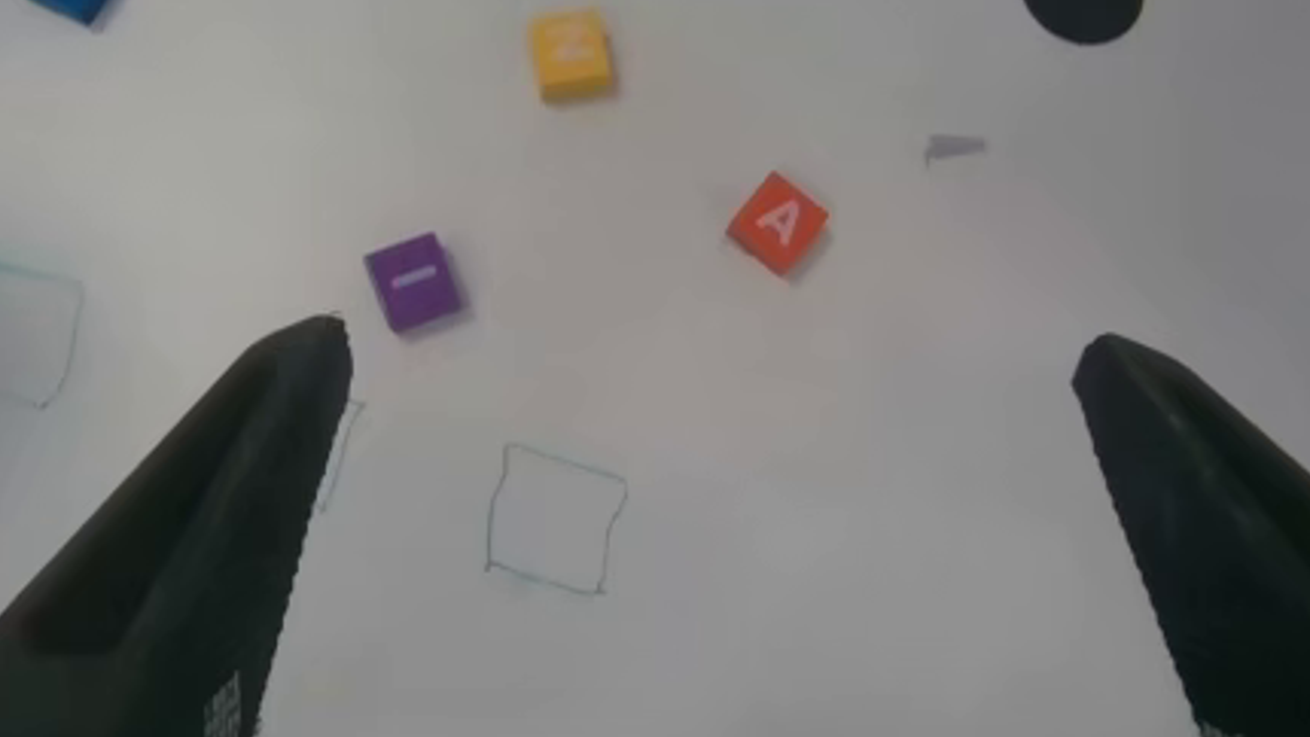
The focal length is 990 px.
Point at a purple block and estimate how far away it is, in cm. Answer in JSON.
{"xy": [409, 266], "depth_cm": 38.4}
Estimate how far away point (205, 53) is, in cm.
40.6
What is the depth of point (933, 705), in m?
0.393
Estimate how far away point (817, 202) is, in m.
0.420
